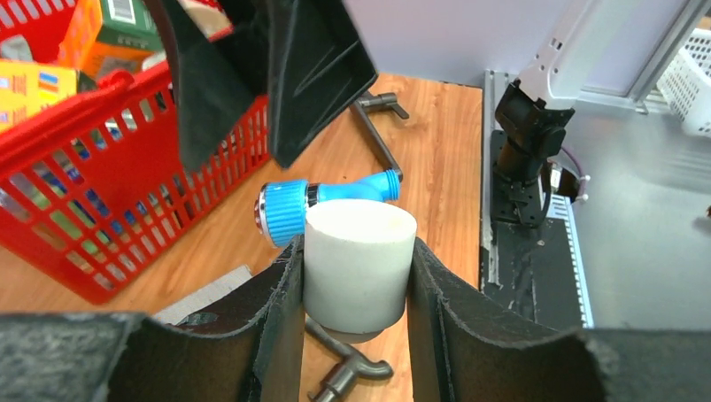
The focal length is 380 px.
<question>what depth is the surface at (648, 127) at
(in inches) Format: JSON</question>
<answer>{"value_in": 27.3}</answer>
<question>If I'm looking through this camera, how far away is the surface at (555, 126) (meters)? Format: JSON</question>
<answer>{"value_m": 0.471}</answer>
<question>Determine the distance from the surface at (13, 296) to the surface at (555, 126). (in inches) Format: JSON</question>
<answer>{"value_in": 26.4}</answer>
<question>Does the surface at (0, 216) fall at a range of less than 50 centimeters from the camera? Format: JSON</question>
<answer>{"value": true}</answer>
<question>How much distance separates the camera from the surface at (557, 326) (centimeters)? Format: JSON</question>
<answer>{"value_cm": 42.7}</answer>
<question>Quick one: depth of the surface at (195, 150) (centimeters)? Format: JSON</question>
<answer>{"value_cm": 24.8}</answer>
